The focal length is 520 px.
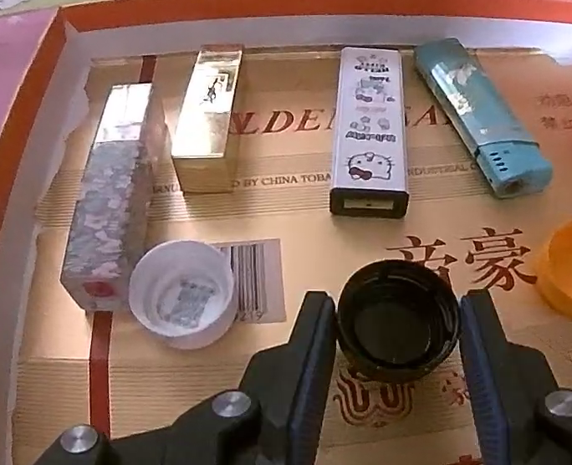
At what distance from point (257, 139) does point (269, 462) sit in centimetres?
13.1

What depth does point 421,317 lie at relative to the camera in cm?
13.2

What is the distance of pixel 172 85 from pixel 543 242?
0.155 meters

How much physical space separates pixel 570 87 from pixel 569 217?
0.078 meters

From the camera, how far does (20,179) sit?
16.4 cm

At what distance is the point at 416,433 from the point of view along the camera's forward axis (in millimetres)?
130

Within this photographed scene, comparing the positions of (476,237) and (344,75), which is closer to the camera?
(476,237)

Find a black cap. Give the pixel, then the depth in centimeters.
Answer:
(398, 332), 13.1 centimeters

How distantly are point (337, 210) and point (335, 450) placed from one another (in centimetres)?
7.4

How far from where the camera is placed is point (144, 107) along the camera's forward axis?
0.175 meters

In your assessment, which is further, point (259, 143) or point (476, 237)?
point (259, 143)

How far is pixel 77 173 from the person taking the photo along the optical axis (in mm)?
181

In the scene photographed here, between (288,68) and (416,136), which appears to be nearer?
(416,136)

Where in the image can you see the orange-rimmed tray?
[12,174]

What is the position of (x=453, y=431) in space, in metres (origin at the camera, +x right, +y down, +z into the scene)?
(0.043, 0.056, 0.129)

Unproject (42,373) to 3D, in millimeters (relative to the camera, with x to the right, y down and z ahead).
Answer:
(-76, 43, 140)

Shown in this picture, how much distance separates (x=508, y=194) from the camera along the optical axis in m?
0.163

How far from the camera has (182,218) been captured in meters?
0.168

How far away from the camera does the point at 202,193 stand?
173mm
